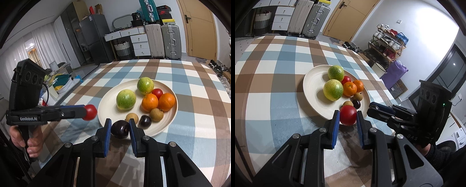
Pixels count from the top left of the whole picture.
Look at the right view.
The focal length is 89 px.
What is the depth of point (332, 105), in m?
0.250
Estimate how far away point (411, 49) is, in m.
1.432
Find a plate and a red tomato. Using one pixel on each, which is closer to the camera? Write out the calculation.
Plate: pixel (310, 92), depth ~ 23.5 cm
Red tomato: pixel (347, 117), depth ~ 13.7 cm
Compare the depths: 13.7 < 23.5
Closer to the camera: red tomato
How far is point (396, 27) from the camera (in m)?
1.604
